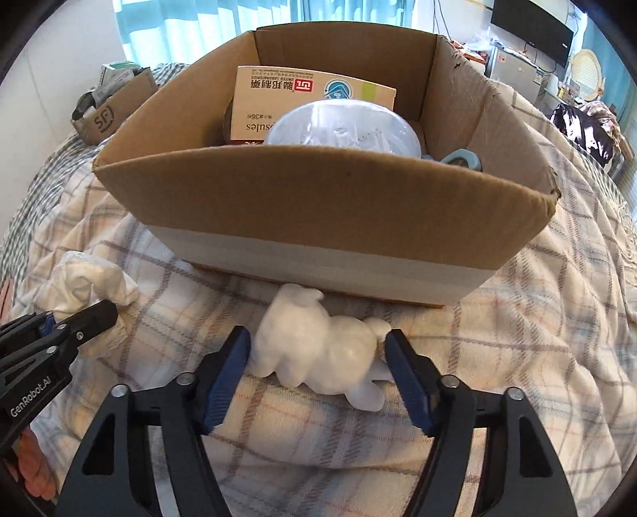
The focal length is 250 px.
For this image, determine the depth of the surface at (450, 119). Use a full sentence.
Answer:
Looking through the camera, the surface at (450, 119) is about 13.7cm away.
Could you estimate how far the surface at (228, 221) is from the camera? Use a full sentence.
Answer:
The surface at (228, 221) has a depth from the camera of 8.4cm.
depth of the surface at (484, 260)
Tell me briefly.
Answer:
The surface at (484, 260) appears at a camera distance of 7.2cm.
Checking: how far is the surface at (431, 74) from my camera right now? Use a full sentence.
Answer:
The estimated depth of the surface at (431, 74) from the camera is 16.2cm.
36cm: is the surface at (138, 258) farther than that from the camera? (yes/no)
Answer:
no
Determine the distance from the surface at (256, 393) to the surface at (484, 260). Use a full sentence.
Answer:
In the real scene, the surface at (256, 393) and the surface at (484, 260) are separated by 12.0cm, point to point.
